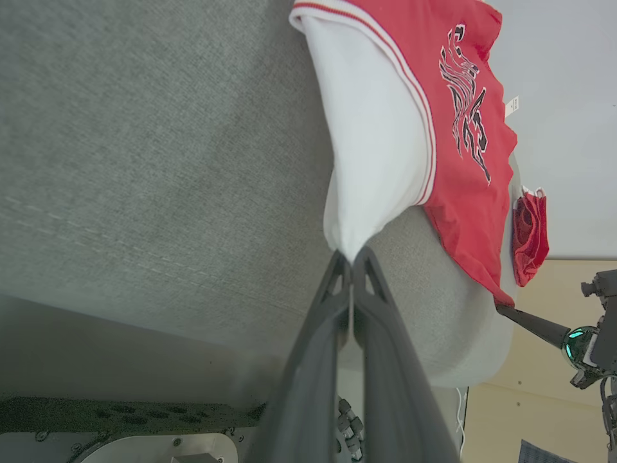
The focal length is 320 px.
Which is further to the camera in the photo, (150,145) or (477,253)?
(477,253)

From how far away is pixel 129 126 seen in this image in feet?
0.397

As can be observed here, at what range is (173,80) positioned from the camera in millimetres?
125

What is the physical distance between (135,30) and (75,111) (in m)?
0.036

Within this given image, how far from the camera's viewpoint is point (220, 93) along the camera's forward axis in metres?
0.137

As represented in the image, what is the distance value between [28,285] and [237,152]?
0.091 m

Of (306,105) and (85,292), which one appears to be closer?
(85,292)

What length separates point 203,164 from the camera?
14.0 cm

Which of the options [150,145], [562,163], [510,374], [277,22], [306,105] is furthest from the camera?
[510,374]

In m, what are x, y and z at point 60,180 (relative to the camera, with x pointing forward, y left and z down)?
(0.114, 0.084, -0.017)

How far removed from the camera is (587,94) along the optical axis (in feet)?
1.945

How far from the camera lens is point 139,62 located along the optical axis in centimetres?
11.9

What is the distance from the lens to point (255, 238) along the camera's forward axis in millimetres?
163

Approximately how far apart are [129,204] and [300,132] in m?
0.088

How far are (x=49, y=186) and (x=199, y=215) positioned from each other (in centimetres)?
5.1

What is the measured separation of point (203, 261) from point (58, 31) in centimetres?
9.6

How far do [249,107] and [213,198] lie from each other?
1.77 inches

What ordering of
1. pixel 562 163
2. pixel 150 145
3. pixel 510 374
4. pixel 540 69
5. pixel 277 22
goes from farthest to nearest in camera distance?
pixel 510 374 → pixel 562 163 → pixel 540 69 → pixel 277 22 → pixel 150 145

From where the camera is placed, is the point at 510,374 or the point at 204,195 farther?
the point at 510,374

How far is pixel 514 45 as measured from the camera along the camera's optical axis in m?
0.562

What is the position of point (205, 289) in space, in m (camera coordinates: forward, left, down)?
(0.153, 0.048, 0.027)

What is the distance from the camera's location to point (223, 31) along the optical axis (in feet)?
0.436

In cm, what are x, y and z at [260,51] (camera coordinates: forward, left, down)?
(14.5, 2.2, -8.3)
